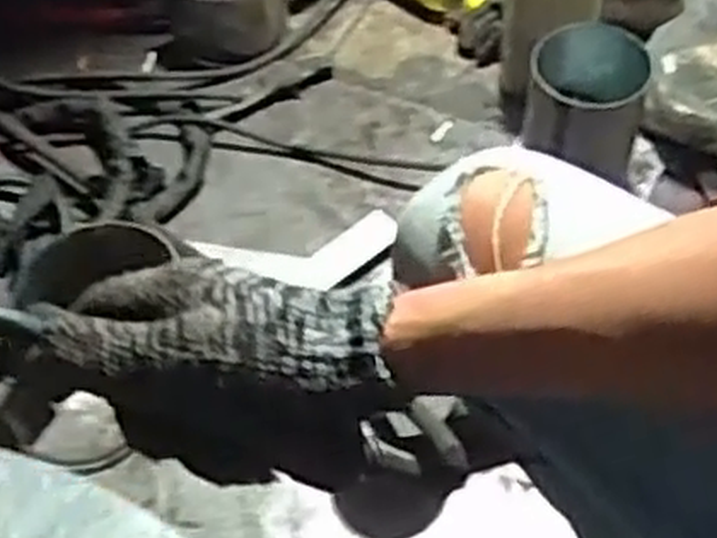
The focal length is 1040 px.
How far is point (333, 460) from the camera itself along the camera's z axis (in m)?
0.53

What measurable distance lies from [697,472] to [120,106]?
86.5 cm

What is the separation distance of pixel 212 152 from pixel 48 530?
87.8 centimetres

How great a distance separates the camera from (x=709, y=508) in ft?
1.69

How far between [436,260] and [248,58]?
0.76 m

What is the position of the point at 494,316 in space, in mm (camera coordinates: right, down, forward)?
(62, 22, 476)

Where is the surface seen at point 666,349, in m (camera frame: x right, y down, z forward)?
(0.143, 0.037, 0.479)

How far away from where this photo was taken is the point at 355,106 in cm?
119.2

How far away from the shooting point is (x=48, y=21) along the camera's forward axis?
4.121 feet

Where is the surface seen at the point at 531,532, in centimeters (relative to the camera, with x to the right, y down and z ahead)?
(14.5, 21.9, 87.8)

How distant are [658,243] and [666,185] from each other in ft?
2.06

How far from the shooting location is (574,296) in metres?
0.48

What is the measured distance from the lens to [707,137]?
1.07 m

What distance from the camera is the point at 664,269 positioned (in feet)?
1.57

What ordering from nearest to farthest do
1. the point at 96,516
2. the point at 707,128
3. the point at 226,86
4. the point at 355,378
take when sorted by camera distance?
the point at 96,516 → the point at 355,378 → the point at 707,128 → the point at 226,86

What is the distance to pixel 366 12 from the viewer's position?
1.27 metres

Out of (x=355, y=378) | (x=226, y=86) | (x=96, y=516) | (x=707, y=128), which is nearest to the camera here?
(x=96, y=516)

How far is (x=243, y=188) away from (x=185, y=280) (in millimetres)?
652

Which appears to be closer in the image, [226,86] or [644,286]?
[644,286]

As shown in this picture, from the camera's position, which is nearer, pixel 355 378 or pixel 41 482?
pixel 41 482

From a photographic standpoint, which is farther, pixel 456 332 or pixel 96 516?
pixel 456 332

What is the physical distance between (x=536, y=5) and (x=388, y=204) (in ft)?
0.87

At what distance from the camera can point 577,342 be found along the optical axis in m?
0.48
